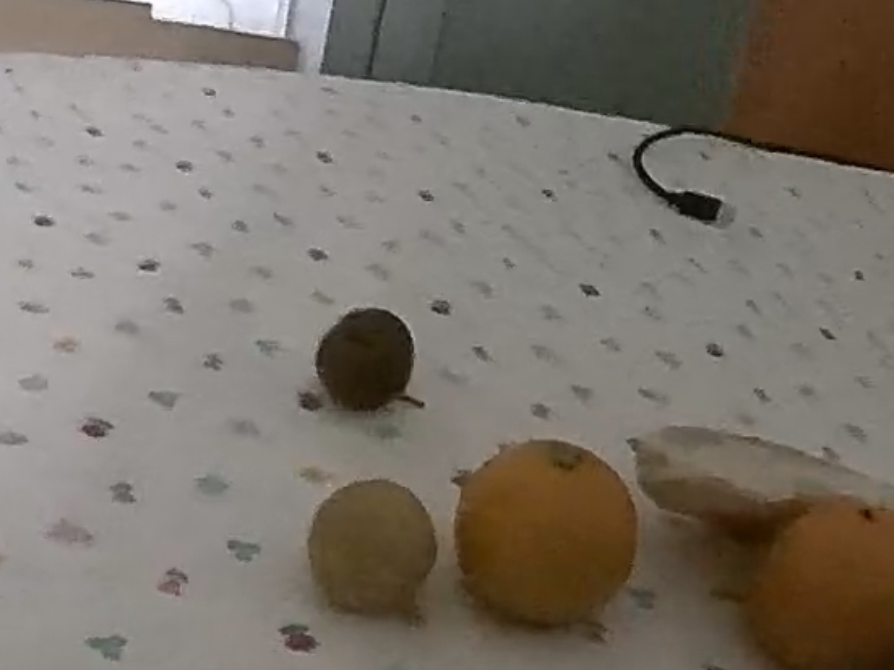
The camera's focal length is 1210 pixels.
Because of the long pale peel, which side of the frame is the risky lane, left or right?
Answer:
Right
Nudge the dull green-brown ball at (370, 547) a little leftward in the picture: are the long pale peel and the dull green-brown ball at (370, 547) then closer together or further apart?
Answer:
Further apart
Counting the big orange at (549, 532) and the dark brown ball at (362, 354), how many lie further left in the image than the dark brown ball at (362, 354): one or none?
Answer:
None
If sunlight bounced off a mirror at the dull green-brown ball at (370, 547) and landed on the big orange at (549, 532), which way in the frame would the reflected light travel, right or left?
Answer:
Right
